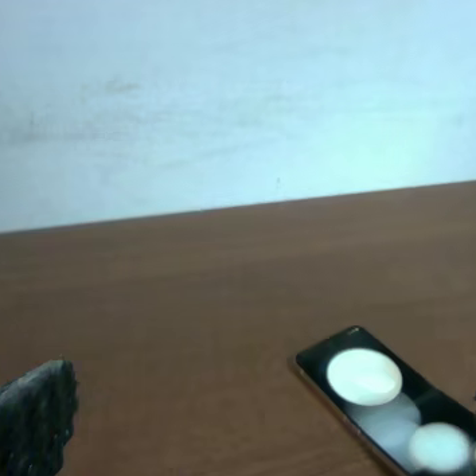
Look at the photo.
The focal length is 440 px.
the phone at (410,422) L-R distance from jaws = 8.4 cm right.
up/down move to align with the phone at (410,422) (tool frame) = 16.9 cm down.
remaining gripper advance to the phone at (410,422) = 13.8 cm.
